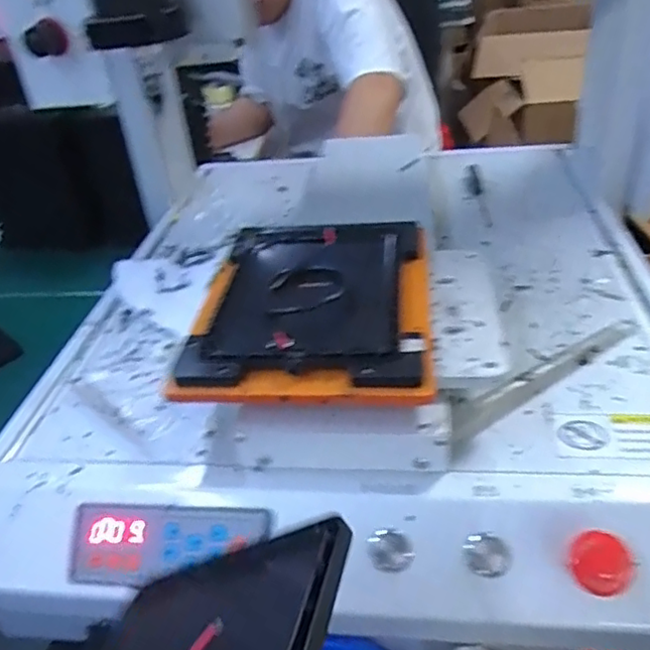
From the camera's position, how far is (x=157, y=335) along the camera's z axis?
49.1 centimetres

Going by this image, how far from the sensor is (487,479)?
1.113 feet

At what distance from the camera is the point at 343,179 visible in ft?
2.326

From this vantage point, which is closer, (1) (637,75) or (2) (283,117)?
(1) (637,75)

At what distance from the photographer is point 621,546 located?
0.301 metres

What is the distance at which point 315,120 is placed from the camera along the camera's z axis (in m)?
1.330

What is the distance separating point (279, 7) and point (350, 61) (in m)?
0.231

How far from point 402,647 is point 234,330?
21.8 cm

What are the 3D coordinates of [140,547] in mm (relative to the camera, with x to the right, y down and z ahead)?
(-104, 126, 351)

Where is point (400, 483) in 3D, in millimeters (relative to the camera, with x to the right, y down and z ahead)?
(42, 88, 349)

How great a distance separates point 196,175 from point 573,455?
583 mm

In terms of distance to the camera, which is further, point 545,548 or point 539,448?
point 539,448

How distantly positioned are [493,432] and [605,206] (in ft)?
1.142

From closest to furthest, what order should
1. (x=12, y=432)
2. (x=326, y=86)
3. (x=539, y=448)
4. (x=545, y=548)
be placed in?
(x=545, y=548)
(x=539, y=448)
(x=12, y=432)
(x=326, y=86)

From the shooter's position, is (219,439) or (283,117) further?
(283,117)

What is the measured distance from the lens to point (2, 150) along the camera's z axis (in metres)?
1.028

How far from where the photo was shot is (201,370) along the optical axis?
1.155ft

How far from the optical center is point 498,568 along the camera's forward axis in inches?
12.57

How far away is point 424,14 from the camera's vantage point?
229.0cm

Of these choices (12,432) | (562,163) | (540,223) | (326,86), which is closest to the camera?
(12,432)

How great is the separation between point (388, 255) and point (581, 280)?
17.3 centimetres

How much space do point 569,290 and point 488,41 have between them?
2.237m

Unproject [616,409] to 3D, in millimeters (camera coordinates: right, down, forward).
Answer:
(175, 51, 378)
